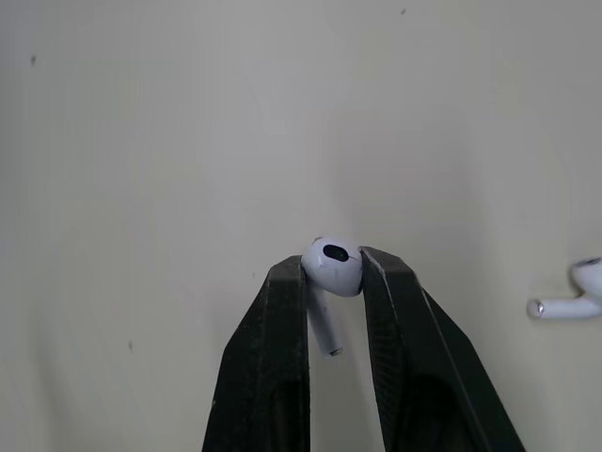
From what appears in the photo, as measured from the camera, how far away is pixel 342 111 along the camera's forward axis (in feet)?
0.424

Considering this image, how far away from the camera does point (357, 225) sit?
0.124 meters

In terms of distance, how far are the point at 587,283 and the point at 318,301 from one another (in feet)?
0.299

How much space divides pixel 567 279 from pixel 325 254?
90 mm

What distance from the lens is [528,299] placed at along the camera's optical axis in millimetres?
121

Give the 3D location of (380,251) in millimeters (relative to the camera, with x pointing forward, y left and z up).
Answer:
(91, -20, -6)

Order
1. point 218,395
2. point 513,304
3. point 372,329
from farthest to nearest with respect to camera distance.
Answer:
1. point 513,304
2. point 372,329
3. point 218,395

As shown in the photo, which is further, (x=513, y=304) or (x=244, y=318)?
(x=513, y=304)

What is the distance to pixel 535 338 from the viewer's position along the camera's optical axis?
12.0 centimetres

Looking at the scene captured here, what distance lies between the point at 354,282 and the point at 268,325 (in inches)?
1.20

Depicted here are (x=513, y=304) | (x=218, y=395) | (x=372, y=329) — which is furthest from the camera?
(x=513, y=304)

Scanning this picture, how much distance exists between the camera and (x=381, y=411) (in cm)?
7.4

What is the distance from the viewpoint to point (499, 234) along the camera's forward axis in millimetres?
124

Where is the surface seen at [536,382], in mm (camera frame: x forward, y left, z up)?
(118, -78, -52)

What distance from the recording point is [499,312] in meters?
0.121

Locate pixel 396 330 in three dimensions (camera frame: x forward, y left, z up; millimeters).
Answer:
(66, -17, -19)

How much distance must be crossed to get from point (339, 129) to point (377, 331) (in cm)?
7.7

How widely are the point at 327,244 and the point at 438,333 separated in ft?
0.119

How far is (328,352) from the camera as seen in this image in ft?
0.318

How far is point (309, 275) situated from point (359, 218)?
0.040 m

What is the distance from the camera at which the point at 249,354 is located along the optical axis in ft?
0.213

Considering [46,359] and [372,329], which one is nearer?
[372,329]

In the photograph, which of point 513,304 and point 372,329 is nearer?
point 372,329
